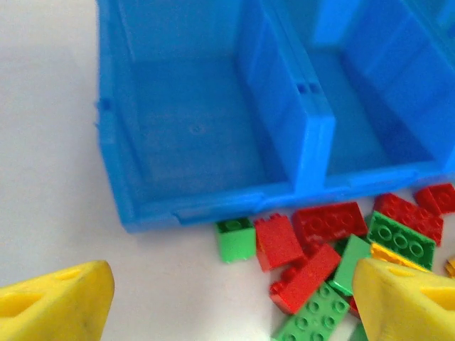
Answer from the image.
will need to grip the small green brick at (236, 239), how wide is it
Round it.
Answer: Close to 0.03 metres.
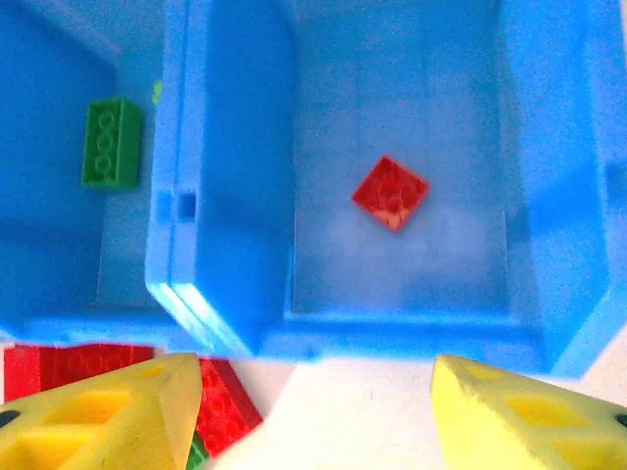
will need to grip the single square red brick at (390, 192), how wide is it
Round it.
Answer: Close to 0.03 metres.
